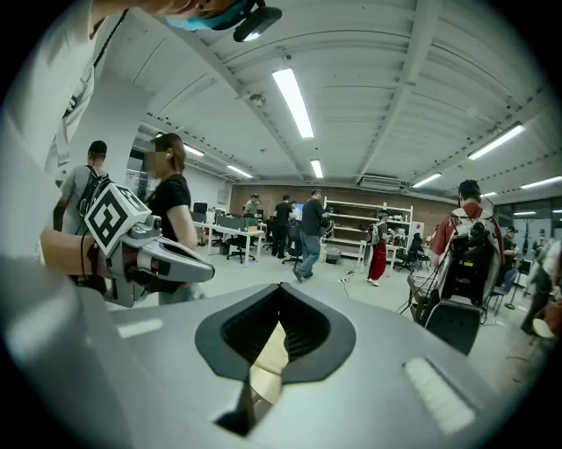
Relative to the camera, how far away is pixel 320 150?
3.189 metres

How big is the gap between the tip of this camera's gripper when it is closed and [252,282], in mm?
2486

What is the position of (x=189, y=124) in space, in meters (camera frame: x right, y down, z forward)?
(-2.116, -2.173, 2.282)

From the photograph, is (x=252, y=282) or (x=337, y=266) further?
(x=337, y=266)

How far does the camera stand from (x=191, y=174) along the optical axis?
479.6 cm

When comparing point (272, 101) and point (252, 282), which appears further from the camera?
point (252, 282)

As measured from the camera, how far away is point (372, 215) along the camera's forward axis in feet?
14.524

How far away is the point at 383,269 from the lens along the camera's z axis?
227.8 cm

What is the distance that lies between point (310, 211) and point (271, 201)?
355.9cm

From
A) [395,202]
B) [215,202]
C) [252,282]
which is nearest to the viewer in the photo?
[252,282]

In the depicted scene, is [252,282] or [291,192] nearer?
[252,282]

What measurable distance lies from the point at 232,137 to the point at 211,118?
793mm

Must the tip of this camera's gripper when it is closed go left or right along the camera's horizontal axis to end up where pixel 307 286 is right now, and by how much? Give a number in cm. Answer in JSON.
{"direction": "right", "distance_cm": 50.5}

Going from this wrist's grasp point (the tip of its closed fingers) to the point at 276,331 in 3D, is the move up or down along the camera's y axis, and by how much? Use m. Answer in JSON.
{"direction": "down", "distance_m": 0.449}

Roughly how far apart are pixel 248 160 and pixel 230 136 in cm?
147.7

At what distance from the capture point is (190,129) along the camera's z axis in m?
2.460

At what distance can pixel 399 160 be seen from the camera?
267.5cm

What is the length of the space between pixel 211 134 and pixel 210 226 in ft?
7.776

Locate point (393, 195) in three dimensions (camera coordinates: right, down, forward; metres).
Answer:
(4.372, -0.938, 4.181)

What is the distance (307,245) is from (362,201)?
3.628 meters

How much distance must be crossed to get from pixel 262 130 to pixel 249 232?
2.309 m

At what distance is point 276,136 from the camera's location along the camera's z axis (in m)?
2.628

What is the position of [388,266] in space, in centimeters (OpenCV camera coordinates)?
(354.3, 155.5, 352.5)

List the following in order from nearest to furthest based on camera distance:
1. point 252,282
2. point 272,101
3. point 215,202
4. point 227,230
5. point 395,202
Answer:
point 272,101, point 252,282, point 227,230, point 395,202, point 215,202

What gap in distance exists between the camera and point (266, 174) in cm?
546.0

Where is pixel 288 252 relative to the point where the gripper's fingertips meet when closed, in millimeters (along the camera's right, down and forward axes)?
(184, 758, 3083)

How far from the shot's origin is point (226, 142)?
10.449 feet
